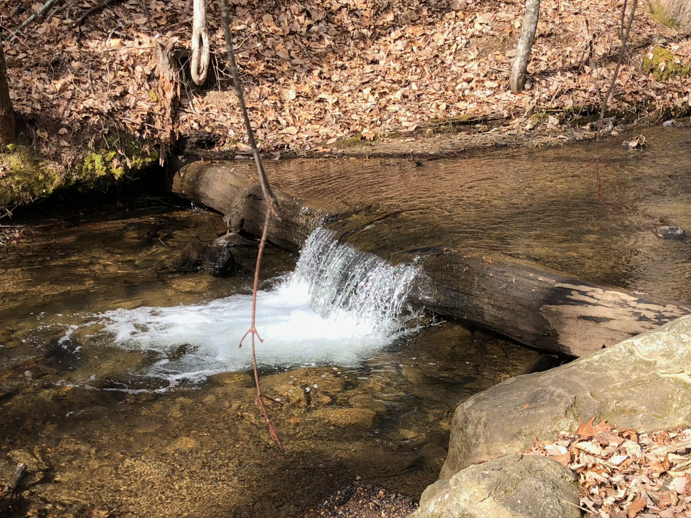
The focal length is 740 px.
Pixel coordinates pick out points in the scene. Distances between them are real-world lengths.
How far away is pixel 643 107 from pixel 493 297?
6.07 metres

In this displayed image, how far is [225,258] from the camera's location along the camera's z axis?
7.59 metres

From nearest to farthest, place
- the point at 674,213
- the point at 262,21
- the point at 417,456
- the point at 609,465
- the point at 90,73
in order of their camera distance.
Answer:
the point at 609,465 < the point at 417,456 < the point at 674,213 < the point at 90,73 < the point at 262,21

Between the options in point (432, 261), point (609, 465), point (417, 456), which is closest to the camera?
point (609, 465)

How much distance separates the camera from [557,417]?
3997mm

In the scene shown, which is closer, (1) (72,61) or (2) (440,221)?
(2) (440,221)

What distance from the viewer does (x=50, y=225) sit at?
849 centimetres

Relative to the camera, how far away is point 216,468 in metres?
4.61

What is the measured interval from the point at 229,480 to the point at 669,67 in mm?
9419

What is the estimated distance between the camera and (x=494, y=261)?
597 centimetres

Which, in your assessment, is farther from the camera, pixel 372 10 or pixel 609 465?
pixel 372 10

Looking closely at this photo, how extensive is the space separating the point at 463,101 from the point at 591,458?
24.5 feet

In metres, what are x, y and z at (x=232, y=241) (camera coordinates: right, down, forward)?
(-1.23, -0.18, 8.07)

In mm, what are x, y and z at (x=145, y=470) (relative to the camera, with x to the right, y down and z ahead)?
(-1261, 1338, 4604)

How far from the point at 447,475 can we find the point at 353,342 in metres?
2.20

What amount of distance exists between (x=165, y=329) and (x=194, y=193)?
2.87 meters

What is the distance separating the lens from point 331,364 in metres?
5.95

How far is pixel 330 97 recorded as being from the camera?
10242 mm

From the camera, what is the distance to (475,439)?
4126mm

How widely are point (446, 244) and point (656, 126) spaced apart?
5.37 metres

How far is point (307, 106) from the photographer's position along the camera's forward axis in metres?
10.0

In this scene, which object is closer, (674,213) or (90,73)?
(674,213)

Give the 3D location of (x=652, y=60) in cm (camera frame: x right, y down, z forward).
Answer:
(452, -291, 1097)
